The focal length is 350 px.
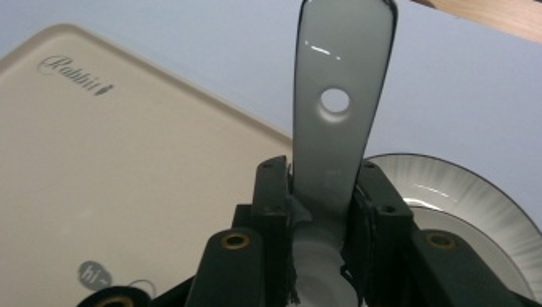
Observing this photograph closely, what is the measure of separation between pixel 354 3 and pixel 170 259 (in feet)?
0.807

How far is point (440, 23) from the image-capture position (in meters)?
0.373

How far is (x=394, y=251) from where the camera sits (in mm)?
76

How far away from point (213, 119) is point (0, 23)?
1.051 feet

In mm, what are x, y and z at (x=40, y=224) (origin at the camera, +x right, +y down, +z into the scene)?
(-192, 60, 294)

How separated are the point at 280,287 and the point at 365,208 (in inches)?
1.05

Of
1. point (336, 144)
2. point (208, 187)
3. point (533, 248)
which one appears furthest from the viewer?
point (208, 187)

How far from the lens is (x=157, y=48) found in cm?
39.4

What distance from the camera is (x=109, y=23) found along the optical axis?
0.423 m

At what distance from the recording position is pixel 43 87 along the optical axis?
37.5 cm

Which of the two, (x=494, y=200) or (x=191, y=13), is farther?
(x=191, y=13)

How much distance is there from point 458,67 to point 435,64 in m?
0.021

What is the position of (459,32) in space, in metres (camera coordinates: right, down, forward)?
(0.200, -0.128, 0.364)

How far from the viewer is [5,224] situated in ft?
0.975

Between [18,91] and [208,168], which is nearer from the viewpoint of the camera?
[208,168]

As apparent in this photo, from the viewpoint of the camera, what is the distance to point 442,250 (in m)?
0.067

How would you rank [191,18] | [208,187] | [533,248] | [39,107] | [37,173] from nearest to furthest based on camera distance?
[533,248] < [208,187] < [37,173] < [39,107] < [191,18]

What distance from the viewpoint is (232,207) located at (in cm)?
28.5

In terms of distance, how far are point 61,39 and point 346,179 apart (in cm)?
44.0

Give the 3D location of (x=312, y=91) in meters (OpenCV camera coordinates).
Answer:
(0.009, -0.014, 0.077)

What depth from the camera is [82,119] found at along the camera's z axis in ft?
1.140

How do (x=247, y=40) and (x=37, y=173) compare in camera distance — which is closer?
(x=37, y=173)
